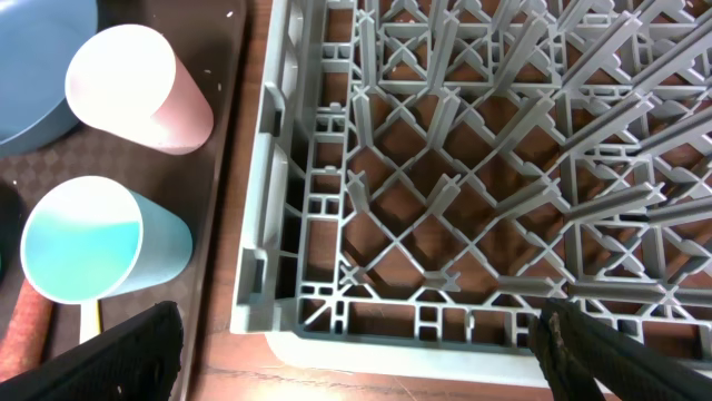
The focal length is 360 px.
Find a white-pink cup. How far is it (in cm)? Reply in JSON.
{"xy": [135, 96], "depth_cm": 25.8}
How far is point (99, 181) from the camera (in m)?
0.222
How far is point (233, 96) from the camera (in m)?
0.324
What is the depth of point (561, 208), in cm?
27.0
